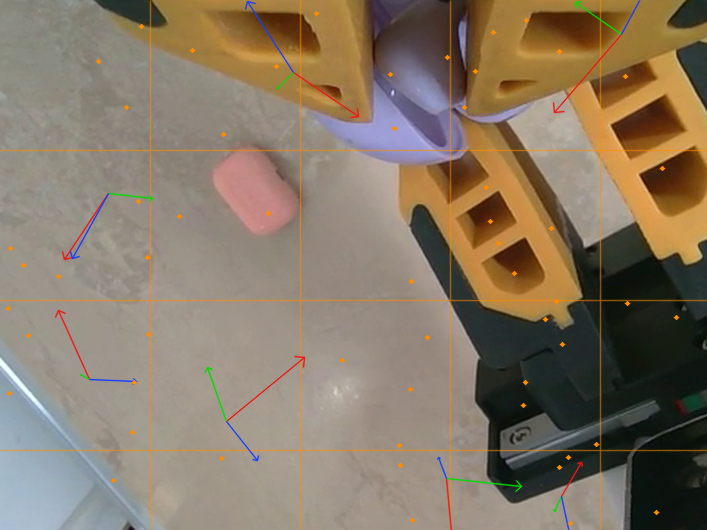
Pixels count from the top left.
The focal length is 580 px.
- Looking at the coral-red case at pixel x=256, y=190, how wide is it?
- 6.2 cm
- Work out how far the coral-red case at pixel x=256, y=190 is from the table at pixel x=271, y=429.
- 23.9 cm
